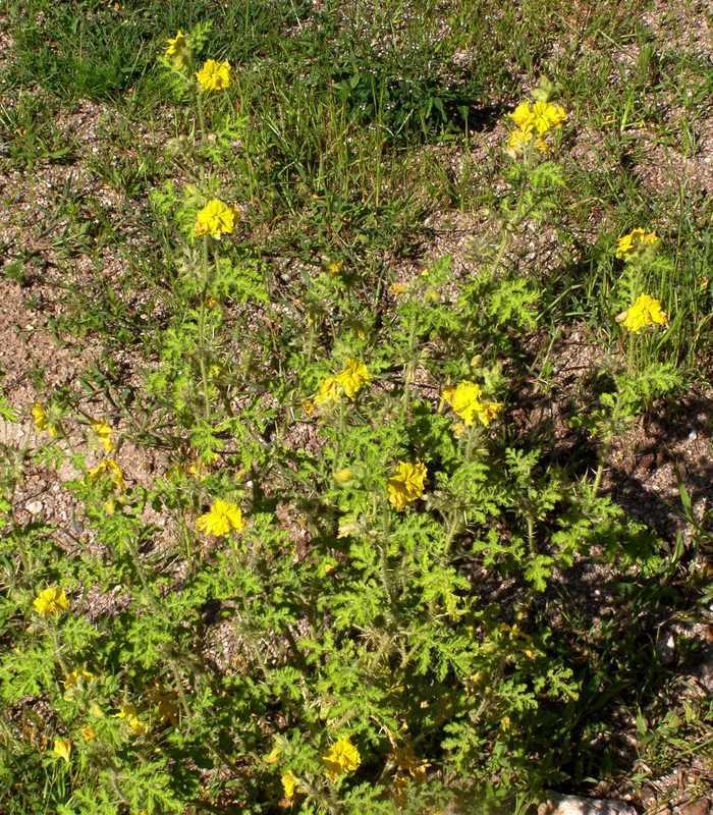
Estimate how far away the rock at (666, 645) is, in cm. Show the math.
Endpoints: (667, 632), (667, 663)
Real size ≈ 12.9 cm
Size in the image = 663 − 632 = 31 px
Focal length ≈ 900 px
Distance = focal length × real size ÷ size in the image = 900 × 12.9 ÷ 31 = 374.5 cm
